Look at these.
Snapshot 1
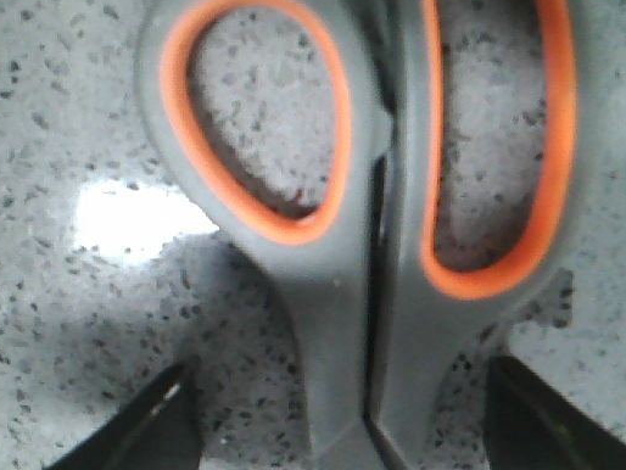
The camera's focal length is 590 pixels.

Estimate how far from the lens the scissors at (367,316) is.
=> Maybe 11.3 cm.
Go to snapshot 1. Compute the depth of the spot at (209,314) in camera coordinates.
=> About 12.2 cm from the camera.
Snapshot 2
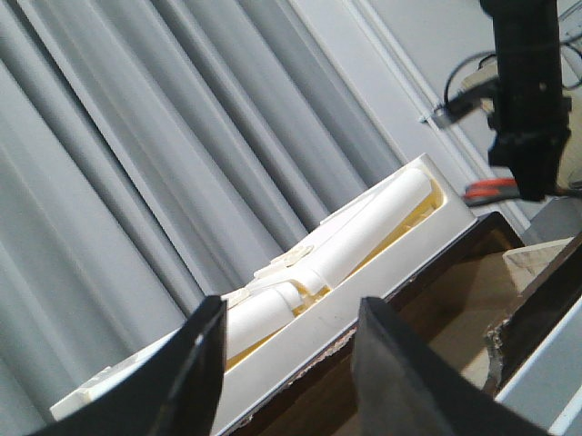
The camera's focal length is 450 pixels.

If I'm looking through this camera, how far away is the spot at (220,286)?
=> About 82.6 cm.
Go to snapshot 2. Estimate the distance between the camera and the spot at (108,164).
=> Its depth is about 80.2 cm.
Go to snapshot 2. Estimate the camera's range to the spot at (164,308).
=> The camera is 77.1 cm from the spot at (164,308).
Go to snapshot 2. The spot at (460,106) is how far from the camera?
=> That's 49.1 cm.
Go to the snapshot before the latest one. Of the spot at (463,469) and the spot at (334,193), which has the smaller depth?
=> Closer: the spot at (334,193)
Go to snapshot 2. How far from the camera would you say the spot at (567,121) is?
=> Roughly 43.6 cm.
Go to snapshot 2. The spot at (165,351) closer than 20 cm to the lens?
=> yes
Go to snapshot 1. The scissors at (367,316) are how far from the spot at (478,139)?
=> The distance is about 4.0 cm.
